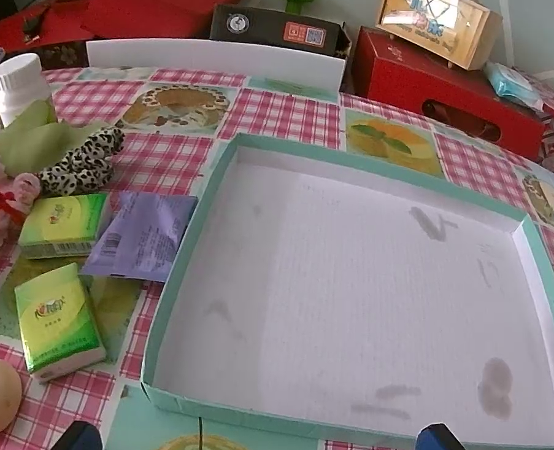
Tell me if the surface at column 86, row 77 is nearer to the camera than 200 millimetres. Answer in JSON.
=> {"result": false}
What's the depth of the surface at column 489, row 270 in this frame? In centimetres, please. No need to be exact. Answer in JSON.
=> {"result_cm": 29}
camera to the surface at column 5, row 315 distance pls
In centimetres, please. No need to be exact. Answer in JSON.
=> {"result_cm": 21}
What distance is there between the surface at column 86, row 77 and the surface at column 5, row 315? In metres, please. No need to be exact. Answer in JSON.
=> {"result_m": 0.38}
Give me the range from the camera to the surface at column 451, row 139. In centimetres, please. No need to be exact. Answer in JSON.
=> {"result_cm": 45}
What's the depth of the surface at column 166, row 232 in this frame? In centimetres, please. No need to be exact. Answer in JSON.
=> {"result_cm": 25}
